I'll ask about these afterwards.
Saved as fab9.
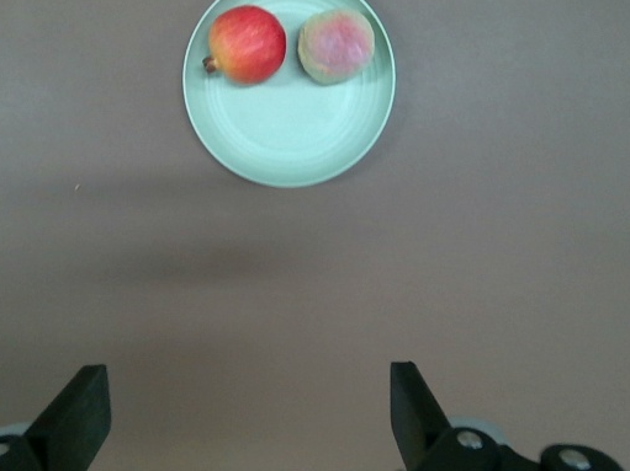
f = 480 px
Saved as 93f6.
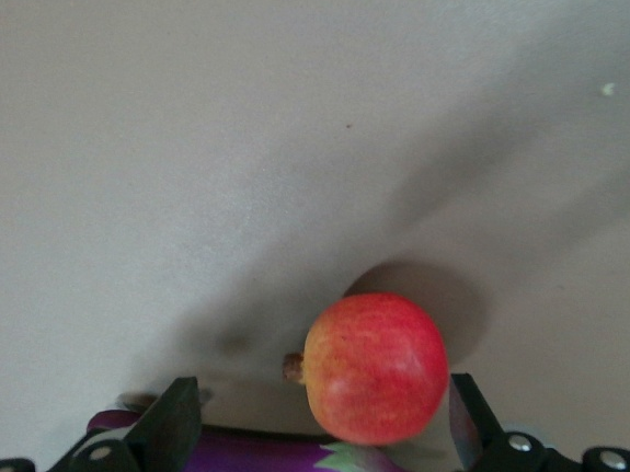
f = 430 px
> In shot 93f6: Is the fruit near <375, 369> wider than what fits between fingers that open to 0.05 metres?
yes
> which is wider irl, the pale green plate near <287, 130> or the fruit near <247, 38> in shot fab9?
the pale green plate
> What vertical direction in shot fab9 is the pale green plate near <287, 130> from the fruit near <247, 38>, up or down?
down
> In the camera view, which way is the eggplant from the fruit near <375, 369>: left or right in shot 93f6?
left
